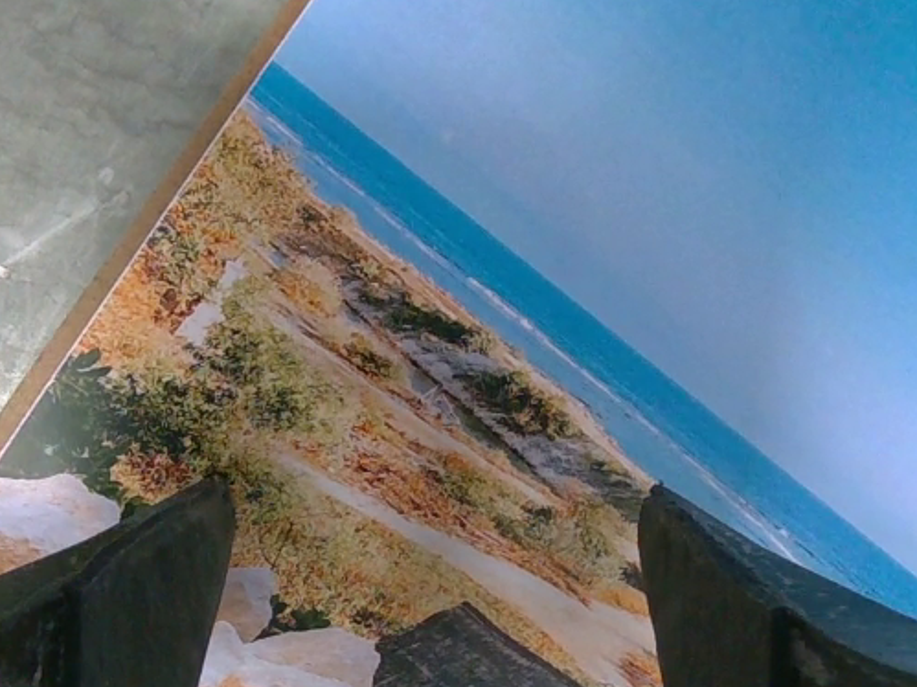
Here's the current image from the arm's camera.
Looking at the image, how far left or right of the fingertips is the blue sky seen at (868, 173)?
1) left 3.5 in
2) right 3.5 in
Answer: 2
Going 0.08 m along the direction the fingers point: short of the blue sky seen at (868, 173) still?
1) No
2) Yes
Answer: 1
